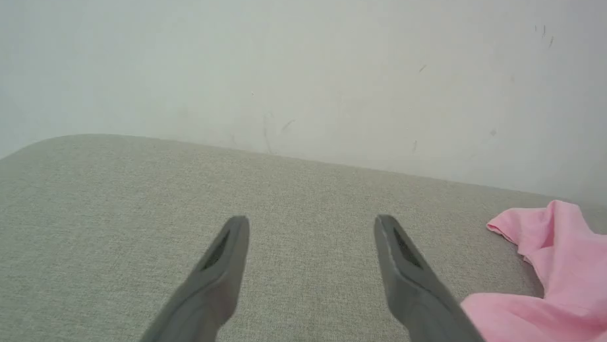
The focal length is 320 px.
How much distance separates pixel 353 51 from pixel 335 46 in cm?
2.8

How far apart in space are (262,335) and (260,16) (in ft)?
1.433

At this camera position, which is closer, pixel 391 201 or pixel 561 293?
pixel 561 293

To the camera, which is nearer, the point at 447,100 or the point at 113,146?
the point at 113,146

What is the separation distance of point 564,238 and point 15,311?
0.395m

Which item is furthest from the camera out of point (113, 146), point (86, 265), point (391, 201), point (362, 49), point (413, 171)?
point (413, 171)

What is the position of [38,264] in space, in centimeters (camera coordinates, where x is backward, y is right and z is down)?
(-23.4, -18.8, 6.6)

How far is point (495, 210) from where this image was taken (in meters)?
0.366

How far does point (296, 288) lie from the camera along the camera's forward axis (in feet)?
0.753

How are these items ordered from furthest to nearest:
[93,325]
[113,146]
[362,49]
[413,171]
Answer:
[413,171] > [362,49] > [113,146] > [93,325]

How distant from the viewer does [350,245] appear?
0.896 feet

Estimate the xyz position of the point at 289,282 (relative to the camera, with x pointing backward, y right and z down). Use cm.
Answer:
(-23.2, -1.0, 8.0)

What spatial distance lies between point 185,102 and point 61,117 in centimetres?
23.8

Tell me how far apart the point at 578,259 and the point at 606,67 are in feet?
1.378

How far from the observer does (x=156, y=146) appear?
1.409 ft

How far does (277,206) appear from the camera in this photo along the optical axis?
12.58 inches

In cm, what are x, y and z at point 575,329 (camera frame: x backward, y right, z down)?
(-19.5, 17.8, 10.4)

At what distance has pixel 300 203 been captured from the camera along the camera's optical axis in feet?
1.068

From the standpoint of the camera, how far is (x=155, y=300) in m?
0.214

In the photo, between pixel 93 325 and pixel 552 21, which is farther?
pixel 552 21

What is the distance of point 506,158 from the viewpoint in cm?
56.3

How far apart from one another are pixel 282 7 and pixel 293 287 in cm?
40.3

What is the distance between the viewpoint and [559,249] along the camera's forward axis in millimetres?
243
